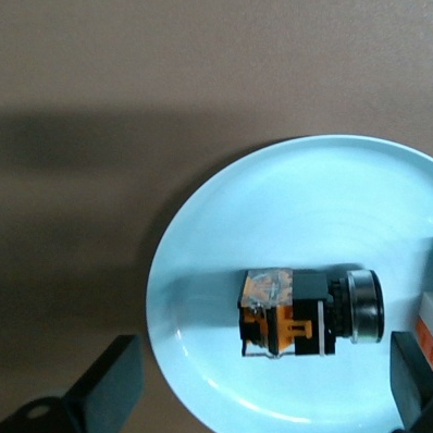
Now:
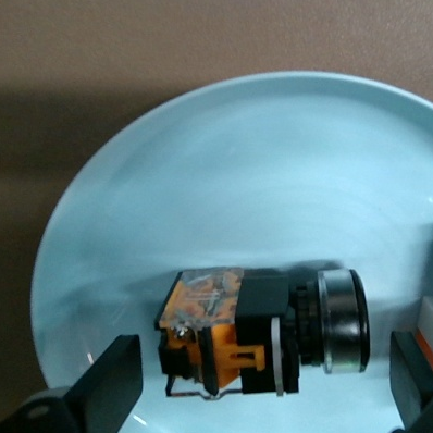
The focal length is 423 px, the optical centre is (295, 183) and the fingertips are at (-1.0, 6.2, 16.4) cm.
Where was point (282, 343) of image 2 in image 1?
[325, 319]
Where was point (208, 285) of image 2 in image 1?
[268, 280]
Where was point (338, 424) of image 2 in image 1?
[361, 384]
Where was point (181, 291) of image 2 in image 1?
[250, 283]
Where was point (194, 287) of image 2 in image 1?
[258, 281]
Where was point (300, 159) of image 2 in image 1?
[334, 191]
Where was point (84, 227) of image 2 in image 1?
[181, 238]
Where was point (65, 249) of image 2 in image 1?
[169, 253]
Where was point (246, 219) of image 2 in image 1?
[294, 233]
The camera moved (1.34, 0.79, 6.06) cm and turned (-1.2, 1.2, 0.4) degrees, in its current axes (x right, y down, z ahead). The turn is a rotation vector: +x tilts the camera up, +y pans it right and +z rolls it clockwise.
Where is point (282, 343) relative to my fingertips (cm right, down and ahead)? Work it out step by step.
Match in image 1: (325, 319)
Lens distortion: small
Without the rotation = (325, 319) rotated by (1.2, -1.2, -0.4) degrees = (317, 309)
Shift in x = 317 - 282 = 35 px
Pixels from centre = 317 - 295 = 22 px
Depth = (focal length * move right - pixels from centre * move ahead) / shift = (423 * 1.34 - 22 * 6.06) / 35 = (566.82 - 133.32) / 35 = 433.5 / 35 = 12.4 cm
Right of the camera = (x - centre x) * depth / focal length = (282 - 295) * 12.4 / 423 = -0.4 cm
Down from the camera = (y - centre y) * depth / focal length = (343 - 183) * 12.4 / 423 = 4.7 cm
From the fingertips = (right, down, depth) - fingertips = (-0.4, 4.7, 12.4) - (-1.0, 6.2, 16.4) = (0.6, -1.5, -4.0) cm
Between the fingers? no
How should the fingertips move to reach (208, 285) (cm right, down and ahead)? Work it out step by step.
Match in image 1: (268, 280)
Lens distortion: small
Without the rotation = (268, 280) rotated by (1.2, -1.2, -0.4) degrees = (260, 271)
Shift in x = 260 - 208 = 52 px
Pixels from centre = 260 - 295 = -35 px
Depth = (focal length * move right - pixels from centre * move ahead) / shift = (423 * 1.34 - (-35) * 6.06) / 52 = (566.82 - (-212.1)) / 52 = 778.92 / 52 = 15.0 cm
Right of the camera = (x - centre x) * depth / focal length = (208 - 295) * 15.0 / 423 = -3.1 cm
Down from the camera = (y - centre y) * depth / focal length = (285 - 183) * 15.0 / 423 = 3.6 cm
From the fingertips = (right, down, depth) - fingertips = (-3.1, 3.6, 15.0) - (-1.0, 6.2, 16.4) = (-2.1, -2.6, -1.4) cm
Between the fingers? no
